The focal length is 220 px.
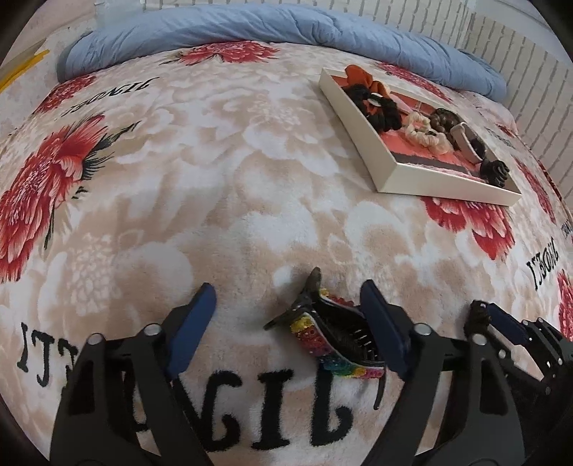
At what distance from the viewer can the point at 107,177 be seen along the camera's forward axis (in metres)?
0.15

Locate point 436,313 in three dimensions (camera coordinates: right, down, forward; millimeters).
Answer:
(112, 63, 128)

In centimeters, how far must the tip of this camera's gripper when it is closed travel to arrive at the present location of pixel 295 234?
3.5

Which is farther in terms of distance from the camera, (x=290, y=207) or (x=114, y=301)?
(x=290, y=207)

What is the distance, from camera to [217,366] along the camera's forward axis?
9.7cm

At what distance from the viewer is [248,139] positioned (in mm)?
192

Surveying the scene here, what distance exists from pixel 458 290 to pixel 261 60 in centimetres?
50.6

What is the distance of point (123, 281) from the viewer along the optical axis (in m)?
0.11

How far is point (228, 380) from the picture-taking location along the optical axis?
9.4cm

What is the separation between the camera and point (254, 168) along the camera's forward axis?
0.17 meters

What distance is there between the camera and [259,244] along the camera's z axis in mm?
137

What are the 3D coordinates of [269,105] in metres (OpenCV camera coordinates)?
(-0.020, -0.146, 0.235)

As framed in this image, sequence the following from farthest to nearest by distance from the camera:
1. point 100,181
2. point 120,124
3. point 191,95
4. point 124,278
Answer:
point 191,95 > point 120,124 > point 100,181 > point 124,278

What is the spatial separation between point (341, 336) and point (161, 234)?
0.13 m

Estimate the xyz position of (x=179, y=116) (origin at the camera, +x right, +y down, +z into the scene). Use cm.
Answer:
(-12.3, -12.8, 21.0)

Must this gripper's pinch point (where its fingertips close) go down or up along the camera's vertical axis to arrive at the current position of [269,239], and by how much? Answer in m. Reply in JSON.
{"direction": "up", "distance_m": 0.027}

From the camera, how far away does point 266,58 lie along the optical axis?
1.248 feet

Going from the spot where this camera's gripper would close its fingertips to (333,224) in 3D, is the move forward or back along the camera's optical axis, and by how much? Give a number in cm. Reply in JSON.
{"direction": "forward", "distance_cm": 2.5}

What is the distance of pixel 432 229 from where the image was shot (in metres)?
0.17

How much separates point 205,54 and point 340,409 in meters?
0.63

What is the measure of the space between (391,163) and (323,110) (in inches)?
5.61

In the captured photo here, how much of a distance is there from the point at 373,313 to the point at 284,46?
0.68 meters

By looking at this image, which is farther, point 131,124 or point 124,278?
point 131,124

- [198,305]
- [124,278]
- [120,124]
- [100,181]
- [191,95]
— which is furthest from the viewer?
[191,95]

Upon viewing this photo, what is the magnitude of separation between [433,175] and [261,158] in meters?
0.15

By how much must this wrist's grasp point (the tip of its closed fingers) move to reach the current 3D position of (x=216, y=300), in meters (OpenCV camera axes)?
(-0.038, 0.004, -0.019)

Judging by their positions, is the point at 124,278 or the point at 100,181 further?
the point at 100,181
